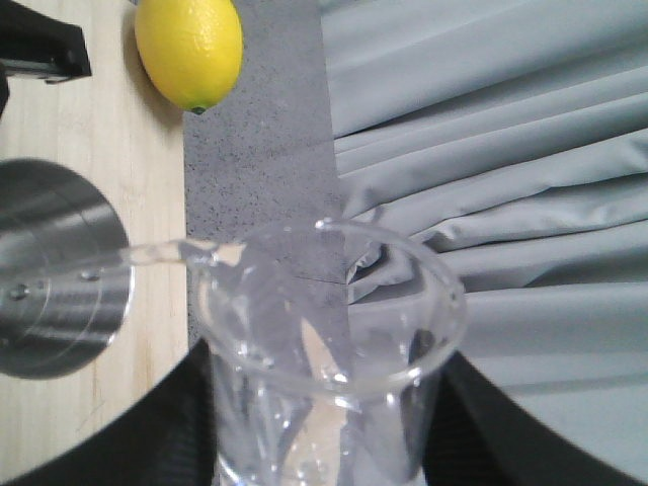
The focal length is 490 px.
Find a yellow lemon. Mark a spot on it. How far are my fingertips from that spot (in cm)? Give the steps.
Where the fingertips would meet: pixel (330, 367), depth ≈ 11.7 cm
Yellow lemon: pixel (189, 39), depth ≈ 28.9 cm
Forward = object depth - fingertip depth = 28.9 - 11.7 = 17.2 cm
Right of the fingertips ≈ -8.0 cm
Down from the fingertips ≈ -14.3 cm
Total distance = √(forward² + right² + down²) = √(17.2² + (-8.0)² + (-14.3)²) = 23.8 cm
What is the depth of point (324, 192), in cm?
62.1
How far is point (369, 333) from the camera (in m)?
0.14
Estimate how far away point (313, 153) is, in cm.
60.7
